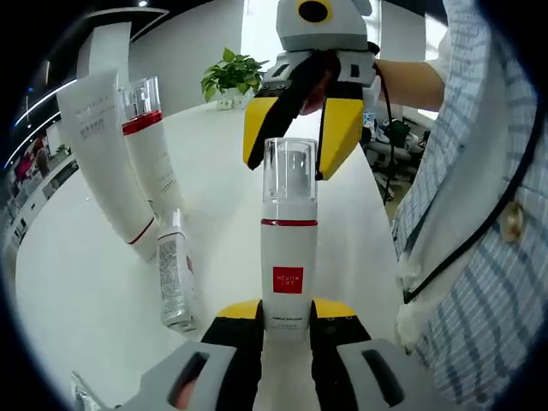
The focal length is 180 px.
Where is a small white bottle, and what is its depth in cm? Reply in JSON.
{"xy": [289, 205], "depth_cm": 8.3}
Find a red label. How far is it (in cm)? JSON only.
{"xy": [288, 277], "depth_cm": 8.6}
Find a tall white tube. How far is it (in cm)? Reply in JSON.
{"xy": [135, 217], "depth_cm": 11.8}
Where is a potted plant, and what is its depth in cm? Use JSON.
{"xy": [236, 74], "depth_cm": 69.3}
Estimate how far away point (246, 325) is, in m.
0.075
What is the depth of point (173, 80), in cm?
165.0
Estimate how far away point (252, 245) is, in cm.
17.1
